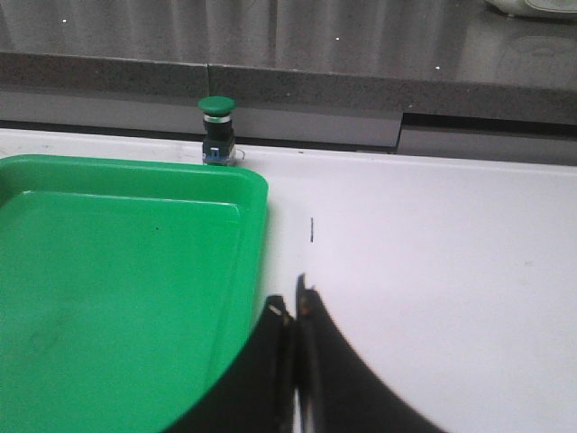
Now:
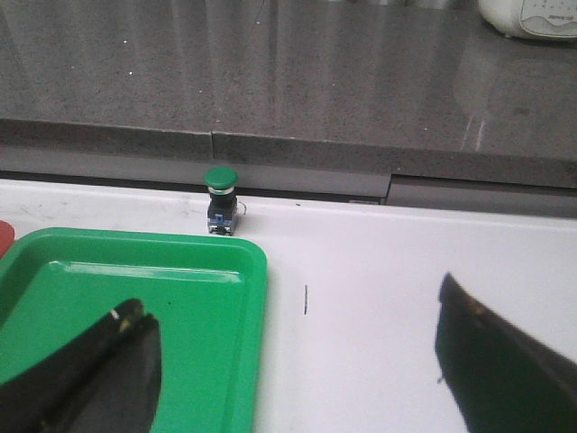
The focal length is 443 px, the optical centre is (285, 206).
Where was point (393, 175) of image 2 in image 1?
[404, 116]
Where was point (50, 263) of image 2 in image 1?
[24, 193]
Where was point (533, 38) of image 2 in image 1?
[536, 15]
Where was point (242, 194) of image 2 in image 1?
[240, 143]
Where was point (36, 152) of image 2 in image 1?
[19, 94]
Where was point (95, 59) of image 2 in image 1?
[88, 16]
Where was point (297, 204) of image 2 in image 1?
[300, 152]
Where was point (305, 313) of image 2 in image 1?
[311, 241]
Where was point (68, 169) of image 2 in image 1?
[53, 114]
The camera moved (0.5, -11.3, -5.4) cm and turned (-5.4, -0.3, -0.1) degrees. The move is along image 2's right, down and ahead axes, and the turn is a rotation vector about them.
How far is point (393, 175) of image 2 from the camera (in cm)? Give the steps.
Match in image 1: (404, 116)
Lens distortion: small
Without the rotation = (404, 116) rotated by (5.4, 0.3, 0.1) degrees = (410, 72)
Disparity in y = 72 - 175 = -103 px
Pixels from centre = 72 - 206 = -134 px
Depth = (focal length × move down - pixels from centre × move ahead) / disparity = (443 × (-11.3) - (-134) × (-5.4)) / (-103) = (-5005.9 - 723.6) / (-103) = -5729.5 / (-103) = 55.6 cm
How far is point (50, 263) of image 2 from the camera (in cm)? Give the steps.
Match in image 1: (24, 193)
Lens distortion: small
Without the rotation = (24, 193) rotated by (5.4, 0.3, 0.1) degrees = (25, 151)
Disparity in y = 151 - 263 = -112 px
Pixels from centre = 151 - 206 = -55 px
Depth = (focal length × move down - pixels from centre × move ahead) / disparity = (443 × (-11.3) - (-55) × (-5.4)) / (-112) = (-5005.9 - 297) / (-112) = -5302.9 / (-112) = 47.3 cm
